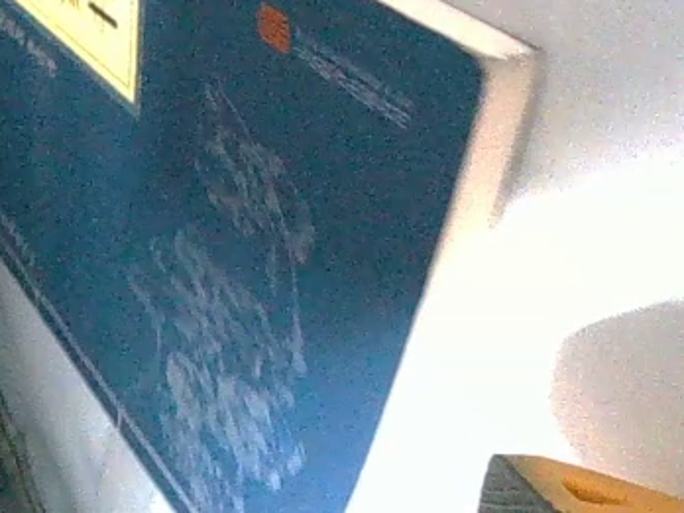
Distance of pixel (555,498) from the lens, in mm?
Pixel (555,498) sits about 83 millimetres away.
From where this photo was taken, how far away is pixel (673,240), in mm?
It's roughly 83 millimetres from the lens.
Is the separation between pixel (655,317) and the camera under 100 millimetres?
Yes
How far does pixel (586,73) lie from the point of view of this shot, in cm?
8.4 centimetres from the camera.
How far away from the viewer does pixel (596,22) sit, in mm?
The depth is 81 millimetres.
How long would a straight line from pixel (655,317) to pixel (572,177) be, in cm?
~1.7 centimetres
